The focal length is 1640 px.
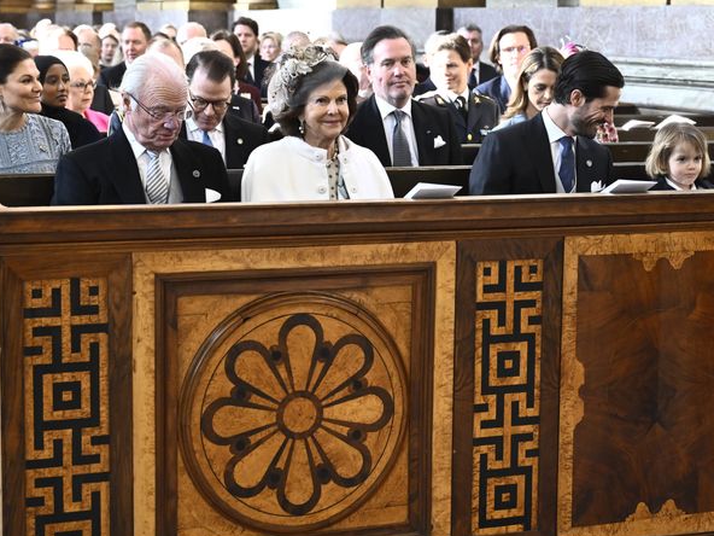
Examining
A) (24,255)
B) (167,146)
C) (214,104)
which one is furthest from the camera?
(214,104)

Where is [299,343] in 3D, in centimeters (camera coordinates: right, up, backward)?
(-14, -19, -414)

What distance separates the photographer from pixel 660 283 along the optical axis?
176 inches

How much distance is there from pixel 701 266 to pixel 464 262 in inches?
27.8

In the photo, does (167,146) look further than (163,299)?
Yes

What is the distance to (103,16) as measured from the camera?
82.1 feet

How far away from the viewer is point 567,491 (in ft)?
14.6

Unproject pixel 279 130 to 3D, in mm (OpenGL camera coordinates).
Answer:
(-293, 516, -6179)

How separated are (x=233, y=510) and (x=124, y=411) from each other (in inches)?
14.9

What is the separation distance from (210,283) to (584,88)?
185 centimetres

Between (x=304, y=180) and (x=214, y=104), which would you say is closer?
(x=304, y=180)

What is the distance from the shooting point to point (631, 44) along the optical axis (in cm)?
1147

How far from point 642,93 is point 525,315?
7.18 m

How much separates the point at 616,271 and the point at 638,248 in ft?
0.29

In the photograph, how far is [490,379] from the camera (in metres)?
4.34

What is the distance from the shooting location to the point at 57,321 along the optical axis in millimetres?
3931

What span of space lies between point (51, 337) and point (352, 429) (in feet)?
2.66

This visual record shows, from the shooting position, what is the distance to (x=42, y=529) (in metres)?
3.97

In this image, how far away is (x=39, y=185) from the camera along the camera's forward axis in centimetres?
573

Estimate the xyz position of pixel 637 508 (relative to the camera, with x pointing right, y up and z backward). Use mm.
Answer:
(776, -666, -4511)

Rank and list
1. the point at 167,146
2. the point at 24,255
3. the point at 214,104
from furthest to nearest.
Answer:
the point at 214,104 → the point at 167,146 → the point at 24,255

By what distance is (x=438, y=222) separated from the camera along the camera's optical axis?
422 cm
